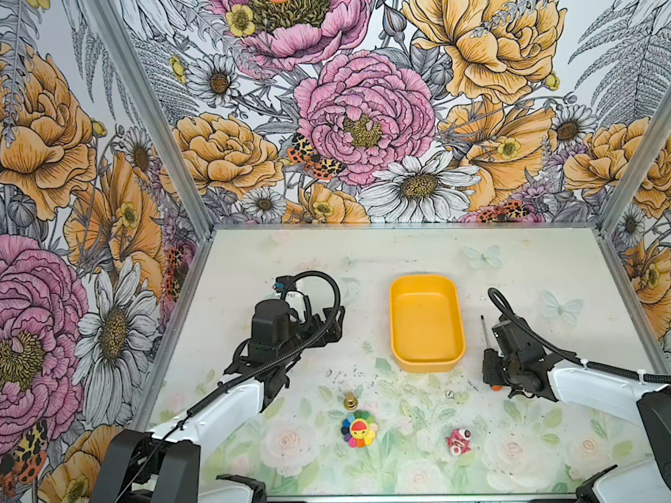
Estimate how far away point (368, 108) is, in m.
1.00
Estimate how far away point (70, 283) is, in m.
0.75
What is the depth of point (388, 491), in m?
0.79
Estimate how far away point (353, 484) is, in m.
0.80
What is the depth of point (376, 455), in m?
0.84
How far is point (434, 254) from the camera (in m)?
1.17
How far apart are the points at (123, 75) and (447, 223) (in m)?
0.88
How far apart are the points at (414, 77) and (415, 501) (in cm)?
87.7
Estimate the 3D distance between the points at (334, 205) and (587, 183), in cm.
71.5
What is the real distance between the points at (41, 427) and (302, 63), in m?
0.83
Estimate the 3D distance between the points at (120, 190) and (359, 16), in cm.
61.3
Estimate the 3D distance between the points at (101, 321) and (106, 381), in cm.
12.5
